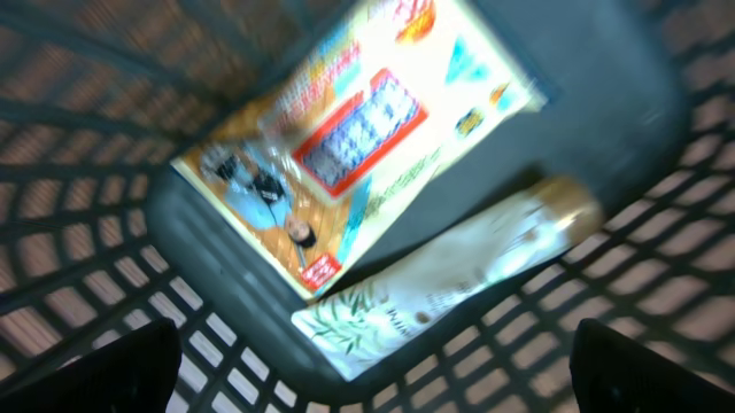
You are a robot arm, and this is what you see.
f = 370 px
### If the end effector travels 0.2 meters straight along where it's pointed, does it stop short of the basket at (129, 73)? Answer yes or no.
no

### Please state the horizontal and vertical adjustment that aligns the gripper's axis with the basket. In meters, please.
Adjust 0.102 meters to the left and 0.054 meters up.

